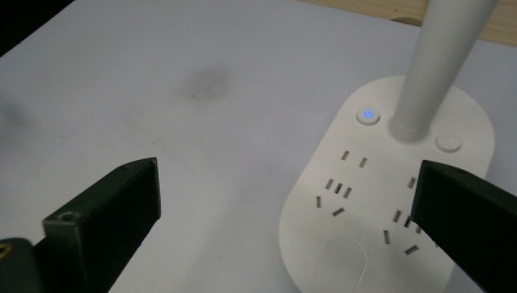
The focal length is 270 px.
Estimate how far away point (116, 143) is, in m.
0.286
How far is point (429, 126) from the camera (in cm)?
16.4
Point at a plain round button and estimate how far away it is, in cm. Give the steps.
Pixel: (449, 142)
Edge pixels: (440, 134), (456, 150)
Size in pixels = √((456 - 440)² + (150 - 134)²) = 23 px
Real size ≈ 1.3 cm
Depth = focal length × real size / size in pixels = 270 × 1.3 / 23 = 15.3 cm
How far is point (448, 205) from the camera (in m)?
0.079
